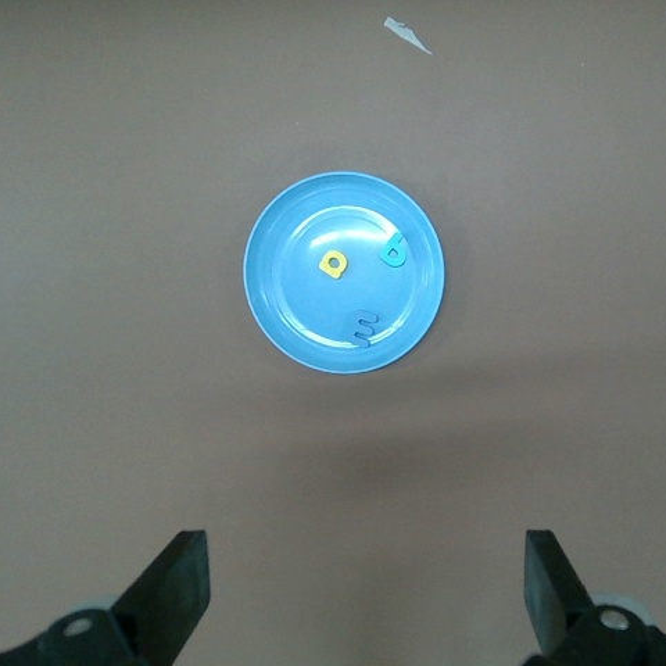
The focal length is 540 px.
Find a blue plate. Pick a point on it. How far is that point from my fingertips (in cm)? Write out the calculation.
Where the fingertips would meet: pixel (368, 542), depth ≈ 16.4 cm
Blue plate: pixel (271, 285), depth ≈ 54.1 cm
Ahead = object depth - fingertip depth = 54.1 - 16.4 = 37.7 cm
Right of the fingertips ≈ -12.2 cm
Down from the fingertips ≈ -11.7 cm
Straight-line distance = √(ahead² + right² + down²) = √(37.7² + (-12.2)² + (-11.7)²) = 41.3 cm
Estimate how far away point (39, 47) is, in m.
0.523
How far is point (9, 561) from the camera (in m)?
0.596
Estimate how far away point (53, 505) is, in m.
0.588
